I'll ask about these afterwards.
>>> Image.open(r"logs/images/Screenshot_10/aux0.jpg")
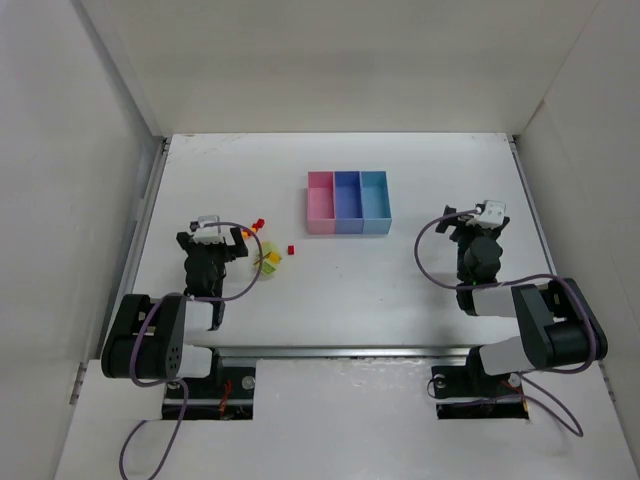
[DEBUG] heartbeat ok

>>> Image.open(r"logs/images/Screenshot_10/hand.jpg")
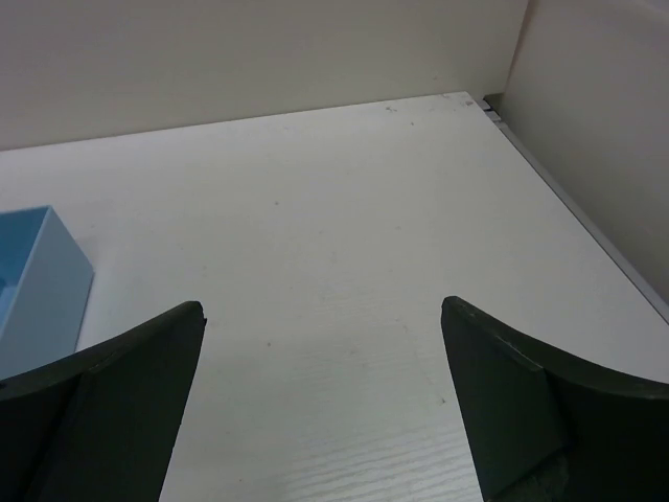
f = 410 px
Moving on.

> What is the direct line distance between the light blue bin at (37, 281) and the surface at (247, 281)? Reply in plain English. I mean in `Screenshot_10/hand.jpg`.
The distance separating the light blue bin at (37, 281) and the surface at (247, 281) is roughly 13.9 centimetres.
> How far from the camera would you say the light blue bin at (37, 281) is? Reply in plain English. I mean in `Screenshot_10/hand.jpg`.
The light blue bin at (37, 281) lies at roughly 26.0 centimetres from the camera.
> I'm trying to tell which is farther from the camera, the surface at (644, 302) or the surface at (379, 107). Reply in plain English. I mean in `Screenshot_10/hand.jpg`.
Of the surface at (644, 302) and the surface at (379, 107), the more distant from the viewpoint is the surface at (379, 107).
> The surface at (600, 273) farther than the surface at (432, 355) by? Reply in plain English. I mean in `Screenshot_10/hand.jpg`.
The additional distance from the camera to the surface at (600, 273), beyond the surface at (432, 355), is 4.3 centimetres.
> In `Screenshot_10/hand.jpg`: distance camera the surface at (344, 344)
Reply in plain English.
From the lens, the surface at (344, 344) is about 29.0 centimetres away.
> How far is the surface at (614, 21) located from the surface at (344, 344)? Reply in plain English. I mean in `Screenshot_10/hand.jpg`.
The vector from the surface at (614, 21) to the surface at (344, 344) has a length of 37.3 centimetres.
